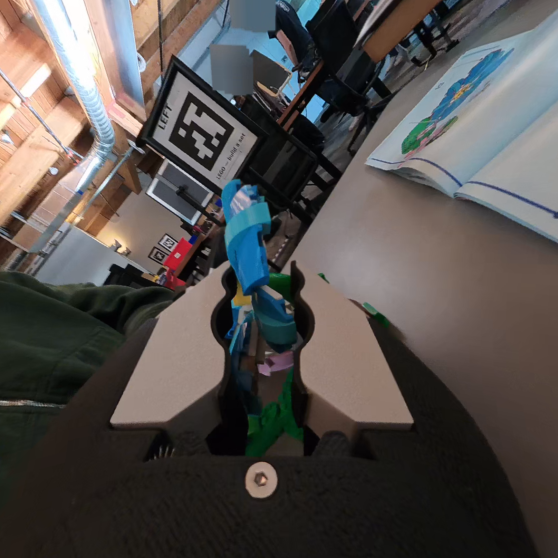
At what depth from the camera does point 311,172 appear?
2091 mm

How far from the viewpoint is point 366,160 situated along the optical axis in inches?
14.19

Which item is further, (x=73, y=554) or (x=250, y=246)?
(x=250, y=246)

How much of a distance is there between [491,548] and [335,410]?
0.031 m

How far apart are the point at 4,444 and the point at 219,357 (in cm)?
28.7

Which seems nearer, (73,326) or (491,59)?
(491,59)

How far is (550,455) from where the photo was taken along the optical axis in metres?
0.084

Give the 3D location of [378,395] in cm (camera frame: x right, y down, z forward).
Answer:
(2.4, 2.9, 7.0)

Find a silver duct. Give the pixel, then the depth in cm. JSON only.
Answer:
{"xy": [76, 45], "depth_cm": 258.7}

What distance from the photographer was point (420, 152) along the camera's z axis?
0.208 meters

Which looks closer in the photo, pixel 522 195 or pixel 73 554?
pixel 73 554

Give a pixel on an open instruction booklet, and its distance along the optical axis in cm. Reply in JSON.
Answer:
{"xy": [507, 142], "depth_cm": 16.9}

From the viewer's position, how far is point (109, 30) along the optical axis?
287.0 centimetres

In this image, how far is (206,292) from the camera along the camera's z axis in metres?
0.106

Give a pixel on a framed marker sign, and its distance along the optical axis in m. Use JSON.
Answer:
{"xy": [200, 131], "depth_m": 0.812}

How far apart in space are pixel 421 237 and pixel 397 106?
28.4 centimetres

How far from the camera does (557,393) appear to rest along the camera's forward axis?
9.1 centimetres

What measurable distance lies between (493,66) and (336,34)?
8.397 ft

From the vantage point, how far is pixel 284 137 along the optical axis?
2026 mm

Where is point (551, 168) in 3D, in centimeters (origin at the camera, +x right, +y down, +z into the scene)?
(11.6, -4.7, 12.7)
